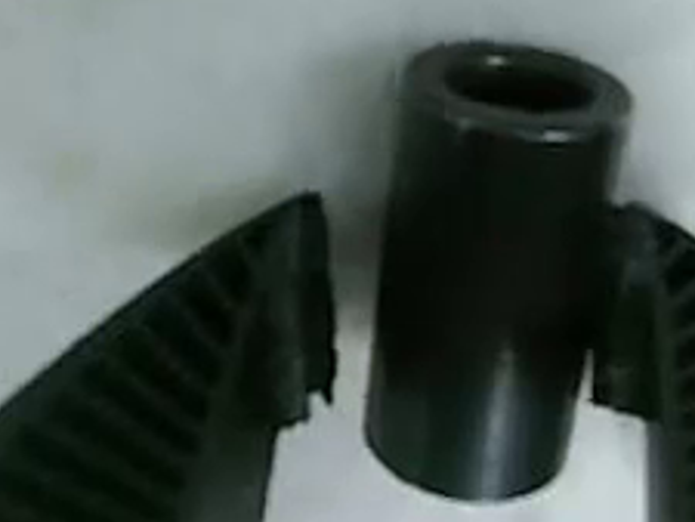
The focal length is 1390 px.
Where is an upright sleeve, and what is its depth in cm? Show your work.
Pixel: (498, 319)
Endpoints: (474, 502), (517, 44)
Span in the image = √((517 − 474)² + (502 − 44)²) = 460 px
Actual span ≈ 4.3 cm
Depth = focal length × actual span ÷ span in the image = 1390 × 4.3 ÷ 460 = 13.0 cm
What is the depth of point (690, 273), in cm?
12.0
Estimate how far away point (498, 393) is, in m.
0.125
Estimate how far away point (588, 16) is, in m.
0.133
